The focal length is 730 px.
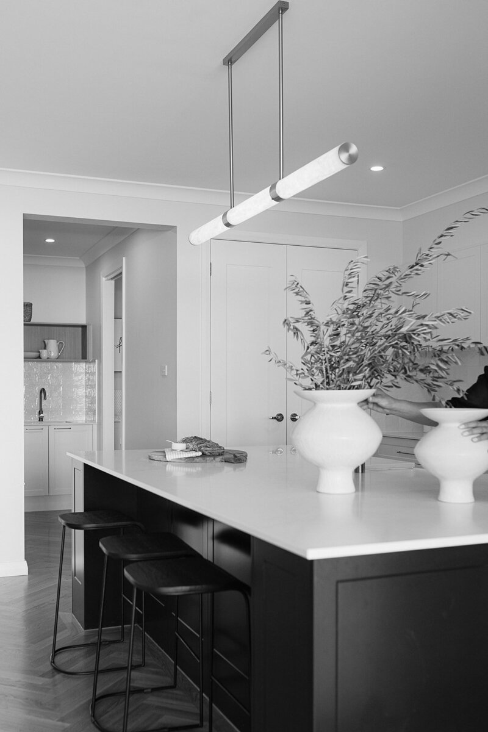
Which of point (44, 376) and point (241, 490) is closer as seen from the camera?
point (241, 490)

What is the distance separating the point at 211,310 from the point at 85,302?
3.51 meters

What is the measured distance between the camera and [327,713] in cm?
163

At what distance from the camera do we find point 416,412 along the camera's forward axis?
240 centimetres

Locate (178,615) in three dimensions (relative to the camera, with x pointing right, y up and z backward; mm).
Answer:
(-282, -1073, -3164)

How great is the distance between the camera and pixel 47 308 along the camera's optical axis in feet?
28.0

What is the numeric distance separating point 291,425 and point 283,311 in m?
0.91

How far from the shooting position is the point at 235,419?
5.62 metres

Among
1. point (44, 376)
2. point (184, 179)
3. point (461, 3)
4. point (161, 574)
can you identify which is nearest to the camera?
point (161, 574)

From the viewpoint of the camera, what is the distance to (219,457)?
140 inches

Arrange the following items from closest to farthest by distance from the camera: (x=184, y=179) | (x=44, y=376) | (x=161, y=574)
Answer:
1. (x=161, y=574)
2. (x=184, y=179)
3. (x=44, y=376)

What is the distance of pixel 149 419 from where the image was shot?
6102mm

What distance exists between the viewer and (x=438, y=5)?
2824mm

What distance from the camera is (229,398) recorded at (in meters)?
5.60

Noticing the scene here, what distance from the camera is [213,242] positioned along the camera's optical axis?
5594 millimetres

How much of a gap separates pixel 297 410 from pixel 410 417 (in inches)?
133

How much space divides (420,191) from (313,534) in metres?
4.31

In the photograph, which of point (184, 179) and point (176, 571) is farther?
point (184, 179)

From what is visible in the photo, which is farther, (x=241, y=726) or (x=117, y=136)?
(x=117, y=136)

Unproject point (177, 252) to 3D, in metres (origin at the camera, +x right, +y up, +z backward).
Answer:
(-0.50, 0.84, -5.47)

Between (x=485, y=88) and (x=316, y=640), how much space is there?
2.98 meters

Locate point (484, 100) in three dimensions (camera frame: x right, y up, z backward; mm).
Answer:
(1229, 1357, -3762)

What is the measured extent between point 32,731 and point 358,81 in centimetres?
311
